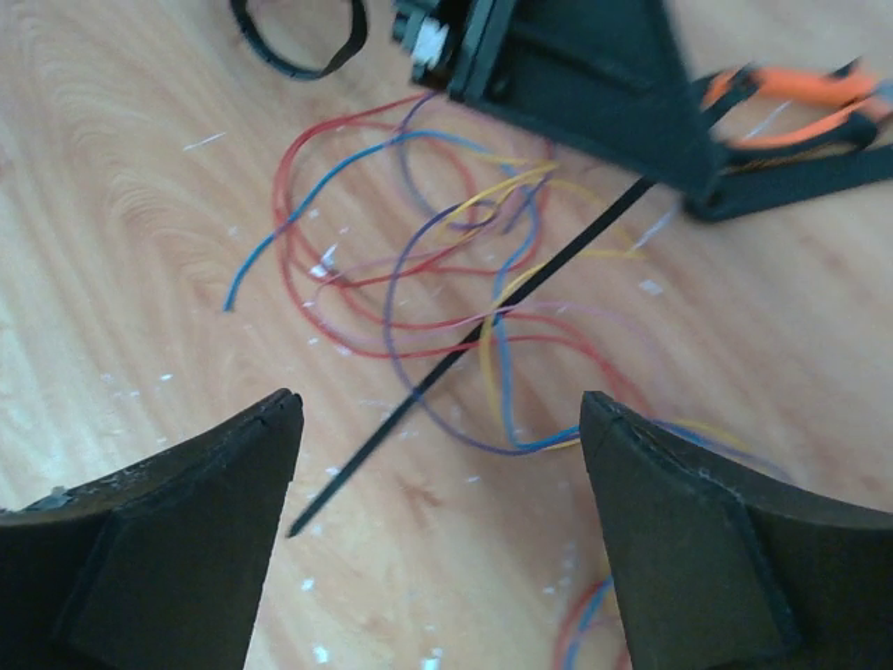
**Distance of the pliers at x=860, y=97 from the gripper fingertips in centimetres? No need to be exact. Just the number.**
30

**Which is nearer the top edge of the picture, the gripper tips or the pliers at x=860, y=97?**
the pliers at x=860, y=97

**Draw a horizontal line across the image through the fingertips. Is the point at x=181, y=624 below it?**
yes

